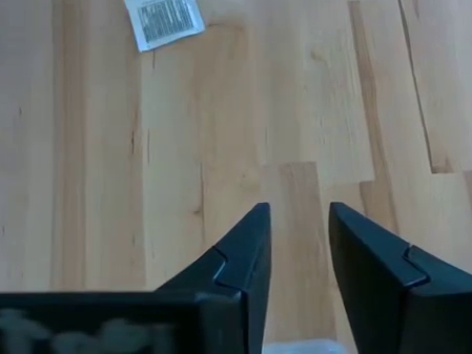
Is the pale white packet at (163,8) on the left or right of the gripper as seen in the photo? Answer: left
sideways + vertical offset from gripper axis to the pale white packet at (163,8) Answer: 4.2 inches left, 3.0 inches up
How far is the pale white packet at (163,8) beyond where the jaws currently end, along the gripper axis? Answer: 8.8 inches
